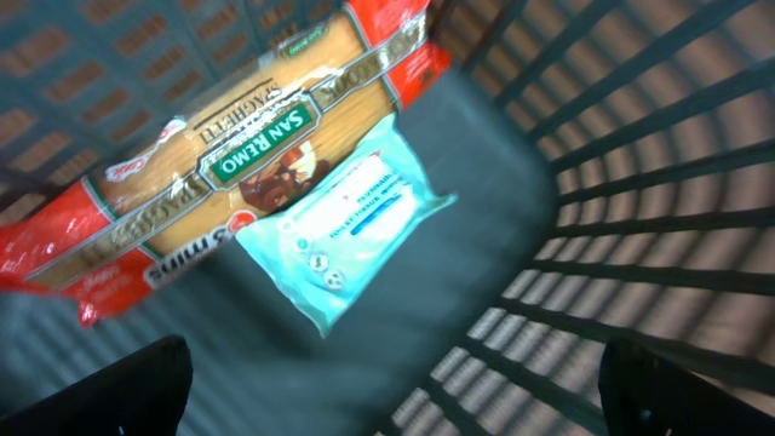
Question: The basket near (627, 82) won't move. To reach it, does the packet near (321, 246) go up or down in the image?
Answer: up

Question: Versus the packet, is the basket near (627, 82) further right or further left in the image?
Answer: right

